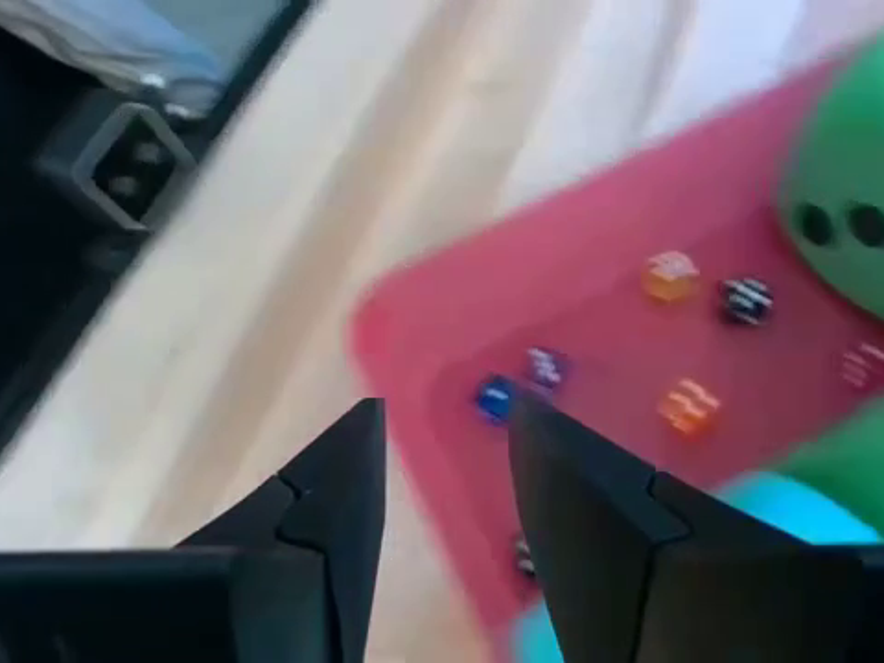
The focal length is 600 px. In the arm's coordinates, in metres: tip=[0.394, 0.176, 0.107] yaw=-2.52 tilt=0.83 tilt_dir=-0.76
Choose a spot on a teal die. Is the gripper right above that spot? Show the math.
Teal die: at (798, 509)
Where the gripper would land: (498, 521)
Offset right in the image: about 0.066 m
Offset up in the image: about -0.011 m
Image right, in the arm's axes = (cos(yaw), sin(yaw)) = (cos(-2.52), sin(-2.52)) = (-0.813, -0.582)
Image up, in the arm's axes = (-sin(yaw), cos(yaw)) = (0.582, -0.813)
Move = offset right * image right + offset up * image up = 0.066 * (-0.813, -0.582) + (-0.011) * (0.582, -0.813) = (-0.060, -0.029) m
Target = tip + move = (0.394, 0.176) + (-0.060, -0.029) = (0.334, 0.147) m
Length of the move = sqrt((-0.060)^2 + (-0.029)^2) = 0.067 m
Lined up (within 0.02 m)? 0.067 >= 0.02, so no
